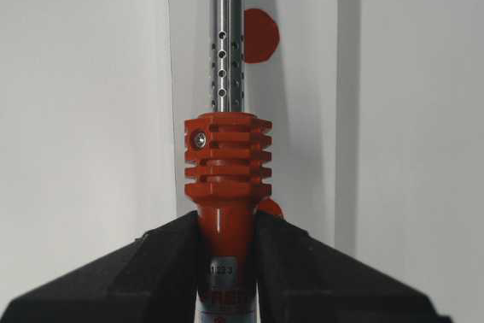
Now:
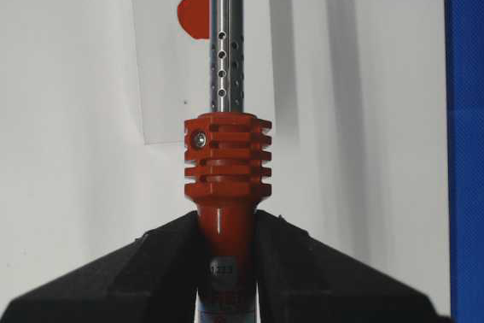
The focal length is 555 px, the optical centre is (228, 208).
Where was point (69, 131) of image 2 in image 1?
hidden
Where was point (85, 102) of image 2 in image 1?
hidden
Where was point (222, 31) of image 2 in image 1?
moved
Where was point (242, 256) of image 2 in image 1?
moved
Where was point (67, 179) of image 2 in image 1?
out of view
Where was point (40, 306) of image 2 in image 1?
on the gripper
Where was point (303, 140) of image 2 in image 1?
out of view
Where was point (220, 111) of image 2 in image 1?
on the gripper
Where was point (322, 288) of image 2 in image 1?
on the gripper
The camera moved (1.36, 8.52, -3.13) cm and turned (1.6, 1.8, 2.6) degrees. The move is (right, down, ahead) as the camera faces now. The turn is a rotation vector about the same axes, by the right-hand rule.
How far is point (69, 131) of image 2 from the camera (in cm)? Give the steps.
In image 1: hidden, so can't triangulate
Depth by eye ≈ 24.8 cm
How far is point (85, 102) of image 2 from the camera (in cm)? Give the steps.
In image 1: hidden, so can't triangulate
Depth by eye ≈ 24.7 cm
